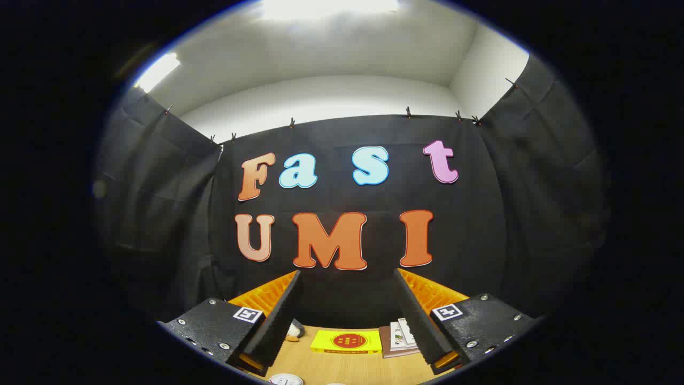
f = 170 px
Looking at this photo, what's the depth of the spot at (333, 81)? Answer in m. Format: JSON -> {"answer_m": 1.512}
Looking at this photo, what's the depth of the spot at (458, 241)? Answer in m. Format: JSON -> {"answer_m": 0.692}
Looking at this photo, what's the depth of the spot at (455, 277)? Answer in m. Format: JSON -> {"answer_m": 0.642}
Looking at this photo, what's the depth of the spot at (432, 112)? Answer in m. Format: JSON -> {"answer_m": 1.278}
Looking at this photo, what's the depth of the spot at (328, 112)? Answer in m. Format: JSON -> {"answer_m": 1.328}
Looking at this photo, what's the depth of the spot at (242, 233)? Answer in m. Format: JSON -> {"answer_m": 0.912}
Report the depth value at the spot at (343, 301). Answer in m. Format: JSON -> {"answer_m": 0.698}
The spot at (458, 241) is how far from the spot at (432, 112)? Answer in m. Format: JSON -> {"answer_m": 1.303}
